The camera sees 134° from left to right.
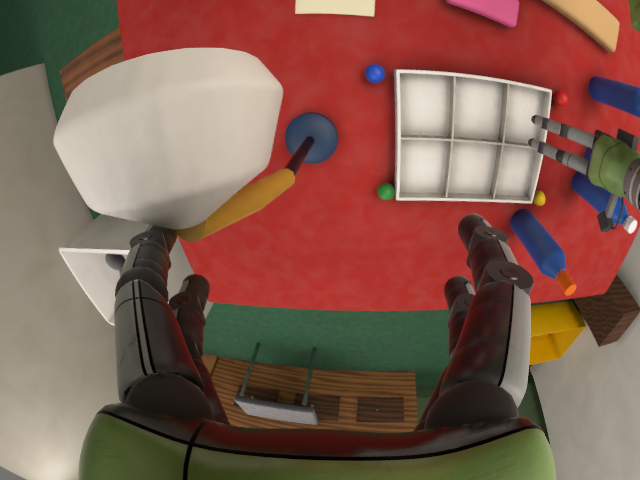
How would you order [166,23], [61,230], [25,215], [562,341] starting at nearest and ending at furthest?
[166,23] → [25,215] → [61,230] → [562,341]

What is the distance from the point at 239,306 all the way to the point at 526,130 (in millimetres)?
2013

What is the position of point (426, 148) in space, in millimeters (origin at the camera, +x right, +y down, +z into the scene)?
(178, -153, 416)

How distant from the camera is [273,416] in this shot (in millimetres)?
1912

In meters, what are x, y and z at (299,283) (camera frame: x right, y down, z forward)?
(-0.049, 0.103, 0.641)

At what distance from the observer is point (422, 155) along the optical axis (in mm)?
425

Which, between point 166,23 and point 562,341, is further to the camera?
point 562,341

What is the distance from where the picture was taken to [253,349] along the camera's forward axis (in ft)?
7.67

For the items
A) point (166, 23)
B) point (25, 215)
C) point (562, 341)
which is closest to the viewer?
point (166, 23)

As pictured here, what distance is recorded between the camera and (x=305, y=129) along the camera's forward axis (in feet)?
1.36

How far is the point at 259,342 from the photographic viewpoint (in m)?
2.24

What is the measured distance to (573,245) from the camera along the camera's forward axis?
0.47 m

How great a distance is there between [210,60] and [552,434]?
126.42 inches

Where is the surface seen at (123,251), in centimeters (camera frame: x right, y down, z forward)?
(-95.4, 5.6, 109.0)

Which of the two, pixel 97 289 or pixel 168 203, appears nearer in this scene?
pixel 168 203

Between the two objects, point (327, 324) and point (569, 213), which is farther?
point (327, 324)

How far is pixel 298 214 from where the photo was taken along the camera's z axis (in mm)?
531

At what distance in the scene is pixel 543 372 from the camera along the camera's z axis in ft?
6.17

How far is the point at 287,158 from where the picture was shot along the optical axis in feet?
1.53

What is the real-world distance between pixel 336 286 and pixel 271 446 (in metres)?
0.61

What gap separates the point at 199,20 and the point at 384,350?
228.8 cm

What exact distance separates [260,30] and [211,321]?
2.27 meters

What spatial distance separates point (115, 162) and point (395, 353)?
2.35 metres
